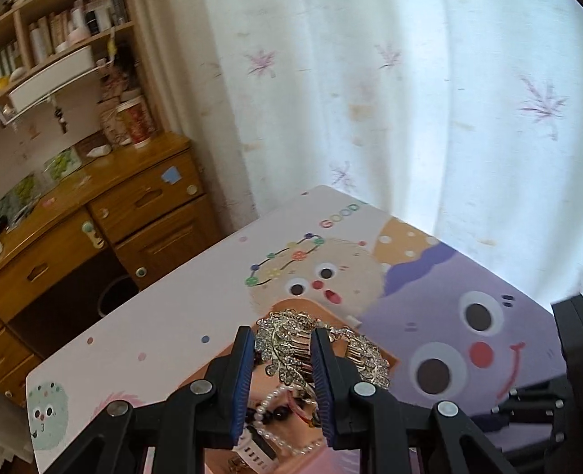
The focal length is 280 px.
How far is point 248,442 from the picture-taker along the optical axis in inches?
6.32

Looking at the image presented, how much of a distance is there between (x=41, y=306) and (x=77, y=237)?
45.5 centimetres

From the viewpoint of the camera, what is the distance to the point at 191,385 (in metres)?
0.072

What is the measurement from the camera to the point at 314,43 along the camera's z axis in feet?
1.118

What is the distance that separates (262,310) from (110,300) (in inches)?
38.91

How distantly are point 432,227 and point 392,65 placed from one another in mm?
241

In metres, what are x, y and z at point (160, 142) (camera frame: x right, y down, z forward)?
(-0.416, -0.314, 0.788)

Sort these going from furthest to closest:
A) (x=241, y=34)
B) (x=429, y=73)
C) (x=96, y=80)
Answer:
1. (x=96, y=80)
2. (x=241, y=34)
3. (x=429, y=73)

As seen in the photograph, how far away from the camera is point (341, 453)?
18.7 centimetres

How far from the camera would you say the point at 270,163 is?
0.525 meters

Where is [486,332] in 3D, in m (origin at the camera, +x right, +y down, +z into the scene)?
(0.232, 0.104, 0.251)

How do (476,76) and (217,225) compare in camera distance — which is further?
(217,225)

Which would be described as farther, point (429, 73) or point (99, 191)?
point (99, 191)

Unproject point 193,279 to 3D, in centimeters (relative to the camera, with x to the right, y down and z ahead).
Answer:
(-14.4, 6.0, 38.5)

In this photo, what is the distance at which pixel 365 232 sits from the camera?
412 millimetres

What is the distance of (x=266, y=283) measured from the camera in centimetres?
36.0

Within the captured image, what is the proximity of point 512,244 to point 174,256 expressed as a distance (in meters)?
0.887

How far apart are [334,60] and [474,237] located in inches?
12.08

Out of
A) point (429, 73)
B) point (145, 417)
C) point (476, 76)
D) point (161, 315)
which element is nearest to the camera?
point (145, 417)

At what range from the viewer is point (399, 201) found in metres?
0.413

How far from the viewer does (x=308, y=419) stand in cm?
20.9

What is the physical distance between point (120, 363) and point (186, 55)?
2.012 ft

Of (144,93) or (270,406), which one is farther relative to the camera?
(144,93)
